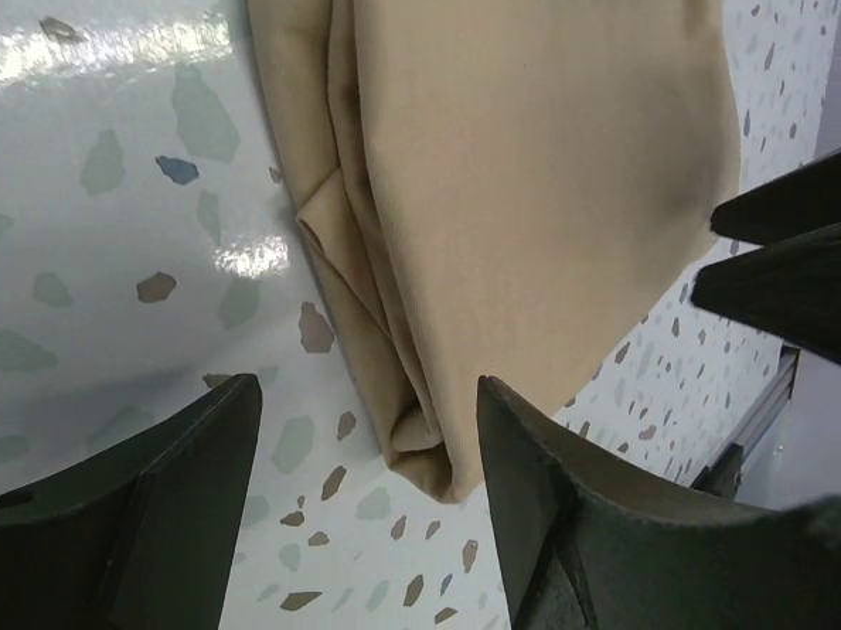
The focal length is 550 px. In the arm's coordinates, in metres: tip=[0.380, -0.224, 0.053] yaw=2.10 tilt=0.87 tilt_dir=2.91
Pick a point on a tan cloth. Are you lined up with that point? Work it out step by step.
Tan cloth: at (506, 123)
Where the gripper would land if lowered straight down: (288, 344)
Error right in the image ≈ 0.075 m
Error up in the image ≈ 0.071 m
Image right, in the arm's axes = (cos(yaw), sin(yaw)) = (cos(2.10), sin(2.10)) = (-0.505, 0.863)
Image up, in the arm's axes = (-sin(yaw), cos(yaw)) = (-0.863, -0.505)
Move = error right × image right + error up × image up = 0.075 × (-0.505, 0.863) + 0.071 × (-0.863, -0.505) = (-0.099, 0.029) m
New position = tip + move = (0.380, -0.224) + (-0.099, 0.029) = (0.281, -0.195) m
Distance to move = √((-0.099)² + 0.029²) = 0.103 m
Lined up (within 0.02 m)? 0.103 ≥ 0.02, so no
